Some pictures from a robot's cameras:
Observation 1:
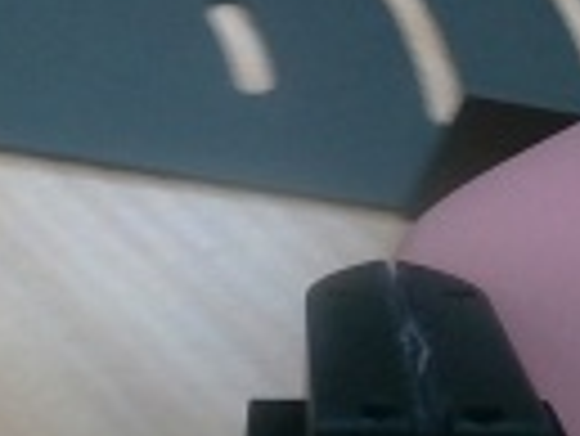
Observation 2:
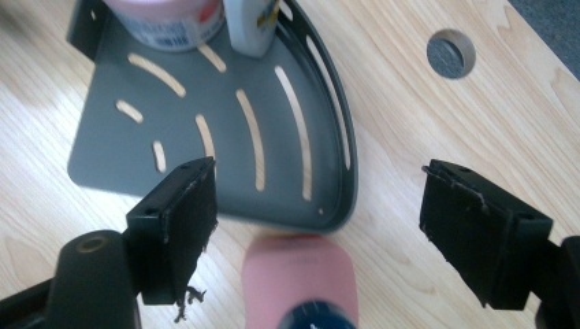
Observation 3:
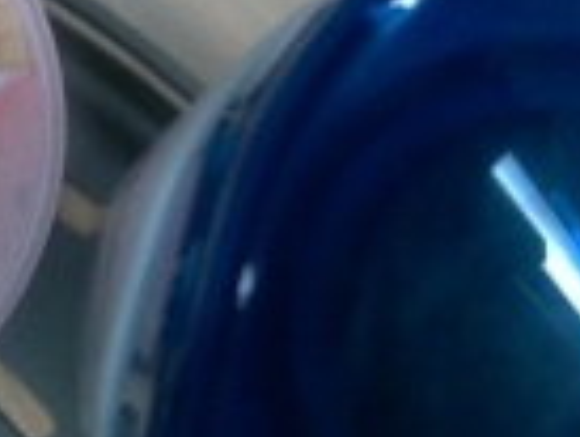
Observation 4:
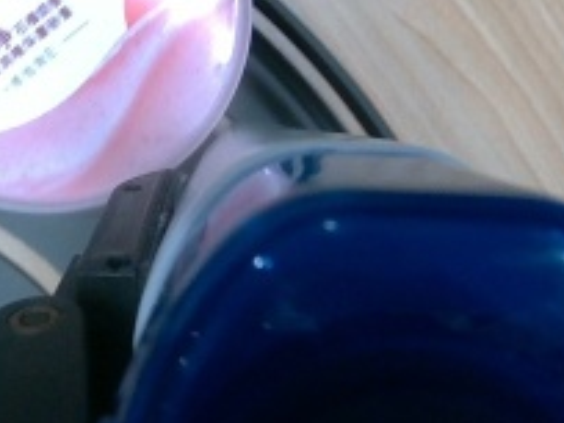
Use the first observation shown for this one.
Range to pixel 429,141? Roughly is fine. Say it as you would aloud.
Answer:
Twenty centimetres
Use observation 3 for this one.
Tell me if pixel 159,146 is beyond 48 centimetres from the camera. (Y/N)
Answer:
N
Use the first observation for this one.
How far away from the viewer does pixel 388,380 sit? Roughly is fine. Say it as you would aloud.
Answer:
Nine centimetres
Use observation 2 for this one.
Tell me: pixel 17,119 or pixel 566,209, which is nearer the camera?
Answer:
Pixel 17,119
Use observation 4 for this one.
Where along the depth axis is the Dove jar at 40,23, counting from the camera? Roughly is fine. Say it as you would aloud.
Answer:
Thirteen centimetres
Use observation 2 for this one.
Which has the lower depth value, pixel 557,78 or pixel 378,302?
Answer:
Pixel 378,302
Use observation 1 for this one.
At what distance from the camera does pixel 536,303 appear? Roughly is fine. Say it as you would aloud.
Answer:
Eleven centimetres
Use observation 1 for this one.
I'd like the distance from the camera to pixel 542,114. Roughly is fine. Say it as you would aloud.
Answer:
Sixteen centimetres
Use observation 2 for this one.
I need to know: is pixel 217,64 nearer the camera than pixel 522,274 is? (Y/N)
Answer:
N
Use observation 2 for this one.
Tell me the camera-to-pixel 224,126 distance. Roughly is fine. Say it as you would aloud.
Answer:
Twenty-five centimetres
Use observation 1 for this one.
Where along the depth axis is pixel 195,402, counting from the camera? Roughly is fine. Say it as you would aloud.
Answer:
Seventeen centimetres
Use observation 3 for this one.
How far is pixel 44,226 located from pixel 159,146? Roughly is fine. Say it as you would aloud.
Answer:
Seven centimetres
